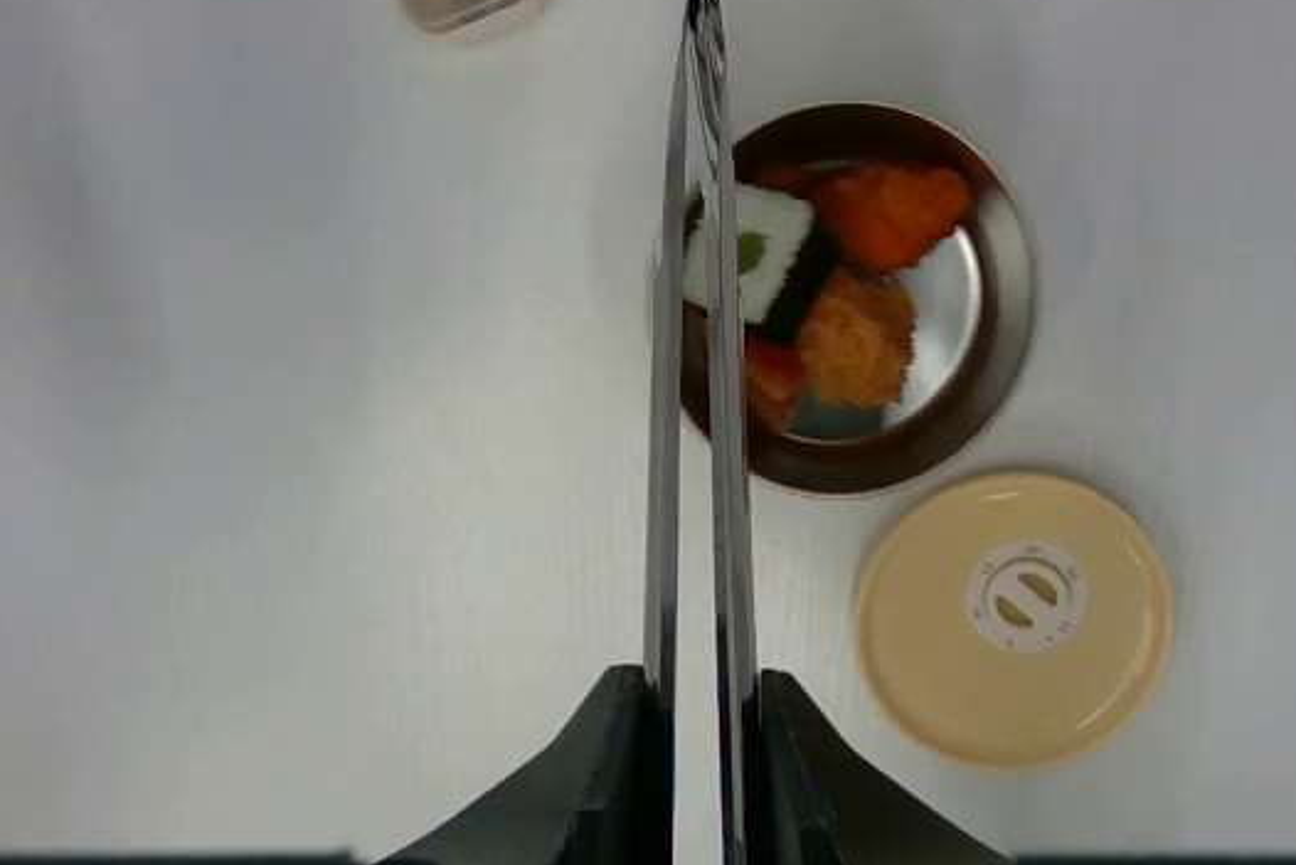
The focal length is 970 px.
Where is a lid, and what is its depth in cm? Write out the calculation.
Location: (1016, 597)
Endpoints: (873, 689), (1153, 549)
Size in pixels = √((1153 - 873)² + (689 - 549)²) = 313 px
Actual size ≈ 11.2 cm
Depth = focal length · actual size / size in pixels = 970 · 11.2 / 313 = 34.7 cm
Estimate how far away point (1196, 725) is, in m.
0.370
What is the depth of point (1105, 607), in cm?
35.1
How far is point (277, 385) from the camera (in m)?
0.368
